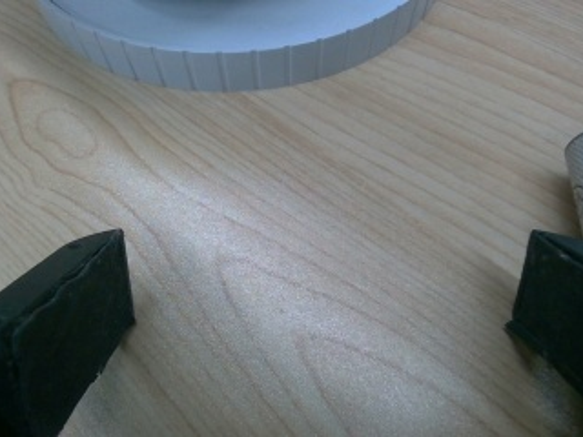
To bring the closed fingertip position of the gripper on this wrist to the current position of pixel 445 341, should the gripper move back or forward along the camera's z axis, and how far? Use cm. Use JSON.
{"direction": "back", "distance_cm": 2.0}

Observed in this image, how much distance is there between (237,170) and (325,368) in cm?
5.9

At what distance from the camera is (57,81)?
0.130m

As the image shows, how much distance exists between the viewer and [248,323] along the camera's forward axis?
95 millimetres

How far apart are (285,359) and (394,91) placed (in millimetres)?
89

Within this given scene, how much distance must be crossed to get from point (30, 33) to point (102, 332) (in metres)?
0.126

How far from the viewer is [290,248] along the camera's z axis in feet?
0.340

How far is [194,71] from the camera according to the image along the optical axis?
0.401ft

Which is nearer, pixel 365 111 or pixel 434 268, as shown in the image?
pixel 434 268

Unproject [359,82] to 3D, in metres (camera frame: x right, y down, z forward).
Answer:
(0.022, -0.045, 0.130)

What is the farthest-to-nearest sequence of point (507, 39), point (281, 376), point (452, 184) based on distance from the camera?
1. point (507, 39)
2. point (452, 184)
3. point (281, 376)

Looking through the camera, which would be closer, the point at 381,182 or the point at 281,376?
the point at 281,376

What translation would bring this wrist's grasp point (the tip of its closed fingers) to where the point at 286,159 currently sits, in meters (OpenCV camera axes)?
(-0.009, -0.024, 0.004)

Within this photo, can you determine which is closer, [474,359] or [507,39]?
[474,359]

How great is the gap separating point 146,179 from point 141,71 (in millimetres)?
40

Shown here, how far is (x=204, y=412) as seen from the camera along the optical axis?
86 mm

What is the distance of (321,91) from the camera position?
0.128 meters

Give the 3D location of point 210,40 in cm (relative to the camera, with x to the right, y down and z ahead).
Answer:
(-2.5, -5.4, 11.9)

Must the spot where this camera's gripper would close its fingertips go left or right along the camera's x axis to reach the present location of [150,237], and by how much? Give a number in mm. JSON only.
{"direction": "left", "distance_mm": 45}

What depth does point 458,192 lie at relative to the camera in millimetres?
111

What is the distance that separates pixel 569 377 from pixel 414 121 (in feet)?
0.260

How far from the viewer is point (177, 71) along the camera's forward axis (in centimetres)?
12.3

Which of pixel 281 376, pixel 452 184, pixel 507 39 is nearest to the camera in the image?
pixel 281 376

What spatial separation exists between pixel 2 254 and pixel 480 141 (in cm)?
13.7

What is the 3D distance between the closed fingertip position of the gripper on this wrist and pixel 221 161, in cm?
3.7

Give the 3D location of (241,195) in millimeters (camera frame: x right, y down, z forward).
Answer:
(-14, -6, 111)

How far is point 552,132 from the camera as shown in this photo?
12.1cm
